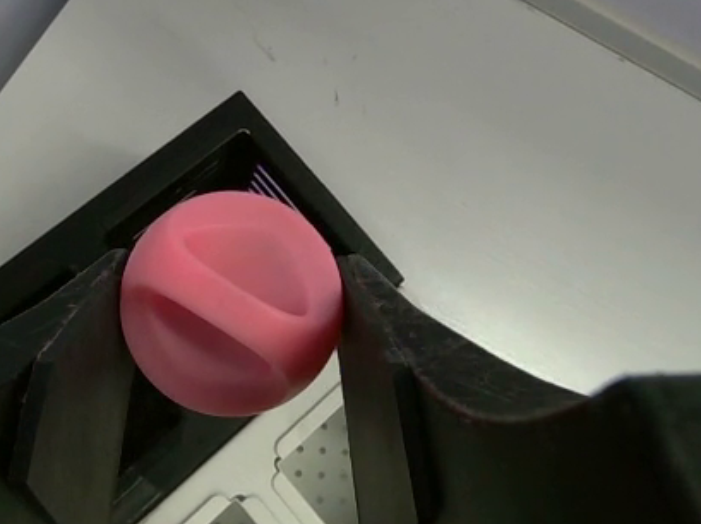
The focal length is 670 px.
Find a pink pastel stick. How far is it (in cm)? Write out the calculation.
Position in the image: (228, 305)
Opposite edges: (232, 190), (232, 416)
Size in the image = 416 - 190 = 226 px
True size ≈ 4.1 cm
Depth = focal length · true size / size in the image = 670 · 4.1 / 226 = 12.2 cm
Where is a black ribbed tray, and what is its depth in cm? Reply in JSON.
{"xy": [55, 254], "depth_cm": 26.2}
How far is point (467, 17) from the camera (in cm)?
47.1
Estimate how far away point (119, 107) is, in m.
0.419
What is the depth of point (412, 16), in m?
0.465
